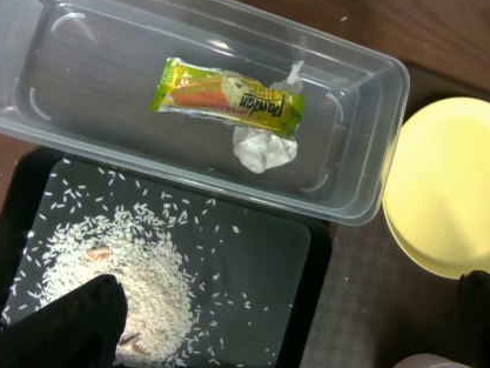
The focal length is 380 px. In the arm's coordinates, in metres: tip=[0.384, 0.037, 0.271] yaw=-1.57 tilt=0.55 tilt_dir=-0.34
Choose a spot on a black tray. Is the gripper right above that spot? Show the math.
Black tray: at (268, 261)
Spot straight below the gripper: (228, 210)
Gap right in the picture: about 0.040 m
Gap up in the picture: about -0.050 m
Picture right, in the arm's axes = (cos(yaw), sin(yaw)) = (cos(-1.57), sin(-1.57)) = (0.001, -1.000)
Picture up, in the arm's axes = (-sin(yaw), cos(yaw)) = (1.000, 0.001)
Move = gap right * picture right + gap up * picture up = 0.040 * (0.001, -1.000) + (-0.050) * (1.000, 0.001) = (-0.050, -0.040) m
Target = tip + move = (0.384, 0.037) + (-0.050, -0.040) = (0.334, -0.003) m
Length of the move = sqrt((-0.050)^2 + (-0.040)^2) = 0.064 m
Lined up (within 0.02 m)? 0.064 >= 0.02, so no
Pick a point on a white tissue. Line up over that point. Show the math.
White tissue: at (263, 151)
Spot straight below the gripper: (228, 210)
Gap right in the picture: about 0.028 m
Gap up in the picture: about 0.056 m
Picture right, in the arm's axes = (cos(yaw), sin(yaw)) = (cos(-1.57), sin(-1.57)) = (0.001, -1.000)
Picture up, in the arm's axes = (-sin(yaw), cos(yaw)) = (1.000, 0.001)
Move = gap right * picture right + gap up * picture up = 0.028 * (0.001, -1.000) + 0.056 * (1.000, 0.001) = (0.056, -0.028) m
Target = tip + move = (0.384, 0.037) + (0.056, -0.028) = (0.440, 0.009) m
Length of the move = sqrt(0.056^2 + (-0.028)^2) = 0.063 m
Lined up before the move (within 0.02 m)? 0.063 >= 0.02, so no
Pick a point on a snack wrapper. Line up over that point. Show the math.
Snack wrapper: at (213, 93)
Spot straight below the gripper: (228, 210)
Gap right in the picture: about -0.018 m
Gap up in the picture: about 0.106 m
Picture right, in the arm's axes = (cos(yaw), sin(yaw)) = (cos(-1.57), sin(-1.57)) = (0.001, -1.000)
Picture up, in the arm's axes = (-sin(yaw), cos(yaw)) = (1.000, 0.001)
Move = gap right * picture right + gap up * picture up = -0.018 * (0.001, -1.000) + 0.106 * (1.000, 0.001) = (0.106, 0.018) m
Target = tip + move = (0.384, 0.037) + (0.106, 0.018) = (0.490, 0.055) m
Length of the move = sqrt(0.106^2 + 0.018^2) = 0.108 m
Lined up before the move (within 0.02 m)? 0.108 >= 0.02, so no
